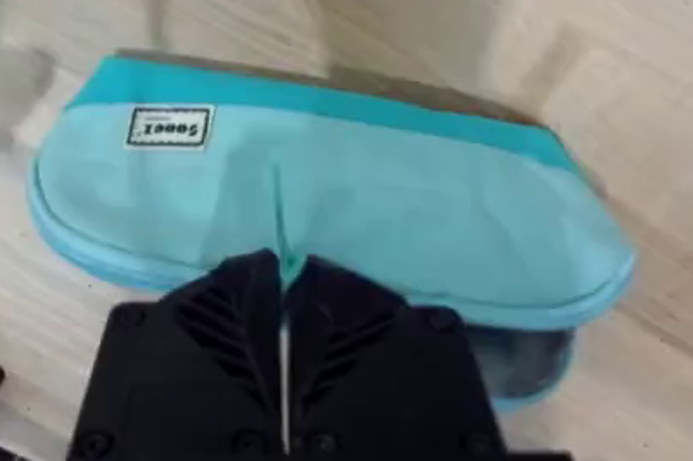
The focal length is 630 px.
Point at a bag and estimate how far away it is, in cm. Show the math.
Location: (413, 218)
Opposite edges: (54, 122), (619, 295)
Apparent span = sqrt((619 - 54)**2 + (295 - 122)**2) = 591 px
Actual span ~ 22.4 cm
Depth = focal length * actual span / apparent span = 630 * 22.4 / 591 = 23.9 cm
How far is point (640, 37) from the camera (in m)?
0.254
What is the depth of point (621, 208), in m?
0.291
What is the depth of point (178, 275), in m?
0.215
